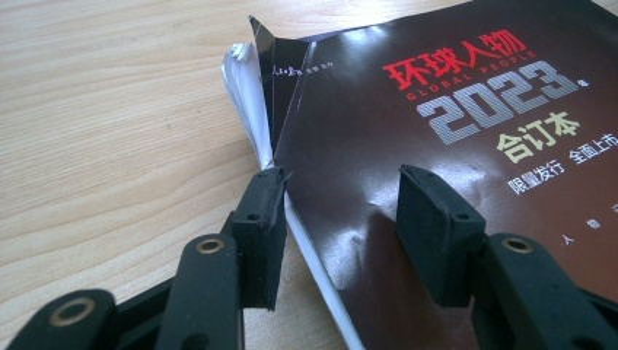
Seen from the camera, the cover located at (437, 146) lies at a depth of 4.5 in.
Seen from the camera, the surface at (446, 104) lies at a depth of 5.0 in.
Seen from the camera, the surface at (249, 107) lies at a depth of 4.9 in.
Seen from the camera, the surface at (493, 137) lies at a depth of 4.6 in.
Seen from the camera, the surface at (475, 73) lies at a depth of 5.6 in.
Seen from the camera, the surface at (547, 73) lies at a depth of 5.7 in.
